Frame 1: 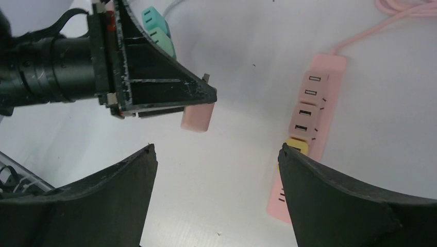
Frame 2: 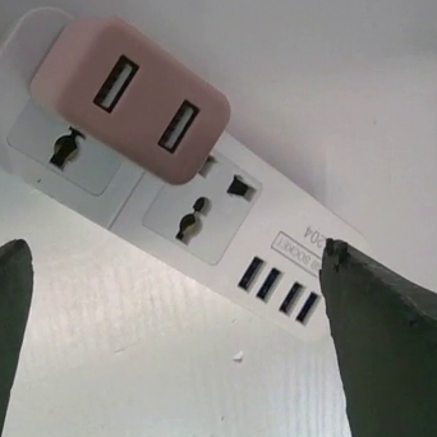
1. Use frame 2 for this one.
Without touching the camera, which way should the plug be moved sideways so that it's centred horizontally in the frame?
right
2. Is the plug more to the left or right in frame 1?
right
